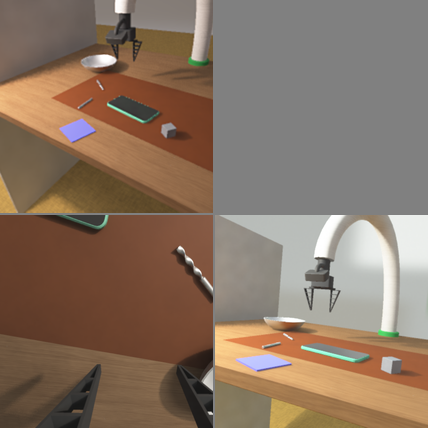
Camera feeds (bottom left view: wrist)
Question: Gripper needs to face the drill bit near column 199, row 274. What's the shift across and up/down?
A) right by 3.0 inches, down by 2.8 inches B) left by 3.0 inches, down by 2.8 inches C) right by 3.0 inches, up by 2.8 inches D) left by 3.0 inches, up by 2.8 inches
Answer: C

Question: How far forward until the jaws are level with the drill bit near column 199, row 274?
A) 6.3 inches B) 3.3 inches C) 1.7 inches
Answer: B

